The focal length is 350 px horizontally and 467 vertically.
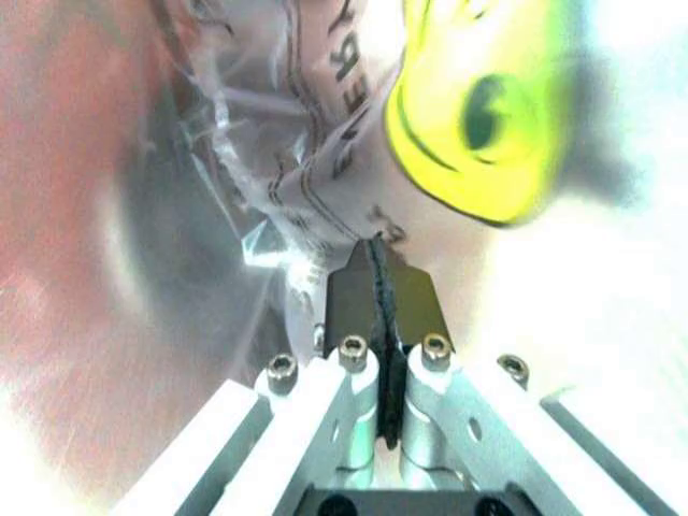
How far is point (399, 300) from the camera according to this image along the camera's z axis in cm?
10.8

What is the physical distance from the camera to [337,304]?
108 mm
